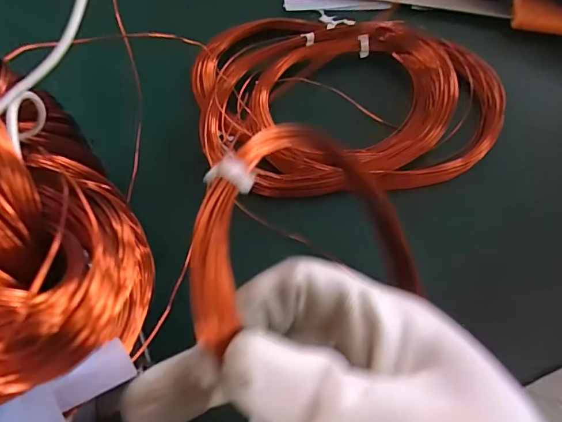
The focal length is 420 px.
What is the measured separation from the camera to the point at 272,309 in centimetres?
13.7

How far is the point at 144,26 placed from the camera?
46.4 centimetres

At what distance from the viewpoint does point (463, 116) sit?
270 millimetres

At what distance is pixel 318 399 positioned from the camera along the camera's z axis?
11.7 cm

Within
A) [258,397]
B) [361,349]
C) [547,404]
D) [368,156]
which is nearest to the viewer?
[258,397]

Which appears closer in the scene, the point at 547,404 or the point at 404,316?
the point at 404,316

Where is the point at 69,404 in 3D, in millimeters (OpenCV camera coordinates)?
(-72, 65, 143)

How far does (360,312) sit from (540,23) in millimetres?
280

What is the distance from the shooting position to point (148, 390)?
0.13 meters

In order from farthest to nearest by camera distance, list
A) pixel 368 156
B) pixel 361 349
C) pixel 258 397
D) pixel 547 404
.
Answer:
pixel 547 404
pixel 368 156
pixel 361 349
pixel 258 397

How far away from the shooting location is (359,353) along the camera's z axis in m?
0.14

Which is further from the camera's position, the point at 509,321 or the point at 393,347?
the point at 509,321

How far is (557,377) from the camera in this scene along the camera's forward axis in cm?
95.4

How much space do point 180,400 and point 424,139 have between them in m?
0.20

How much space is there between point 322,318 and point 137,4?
43.7 centimetres

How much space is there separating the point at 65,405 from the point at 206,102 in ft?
0.65

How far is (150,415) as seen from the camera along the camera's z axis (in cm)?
12.7

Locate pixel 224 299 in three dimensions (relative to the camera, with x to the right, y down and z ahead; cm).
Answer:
(-1.6, 2.6, 12.2)

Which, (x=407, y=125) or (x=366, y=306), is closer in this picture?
(x=366, y=306)

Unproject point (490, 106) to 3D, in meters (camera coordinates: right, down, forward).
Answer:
(0.135, -0.067, 0.272)

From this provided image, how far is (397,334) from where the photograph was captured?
137 millimetres

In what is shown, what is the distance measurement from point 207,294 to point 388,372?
6.3cm

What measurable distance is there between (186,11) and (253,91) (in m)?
0.25
